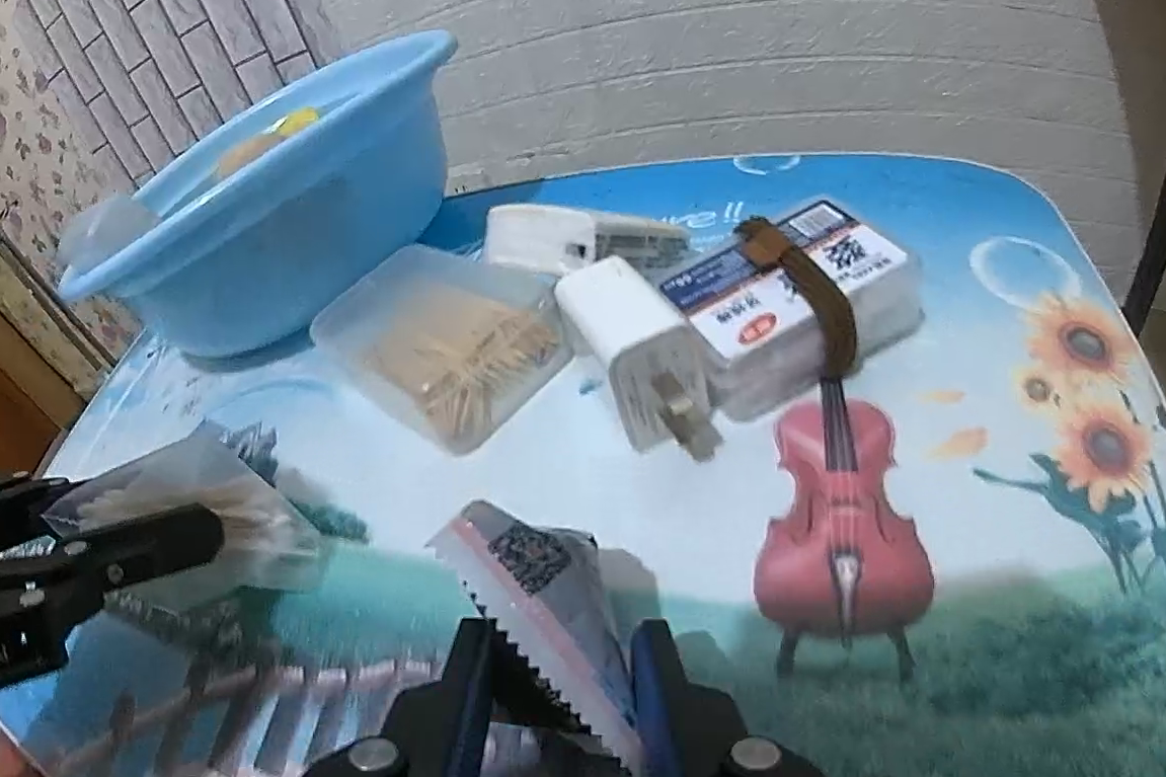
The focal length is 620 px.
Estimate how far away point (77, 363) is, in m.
1.453
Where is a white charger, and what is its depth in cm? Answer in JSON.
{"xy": [652, 359], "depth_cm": 15.3}
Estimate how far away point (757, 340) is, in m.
0.157
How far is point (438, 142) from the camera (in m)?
0.277
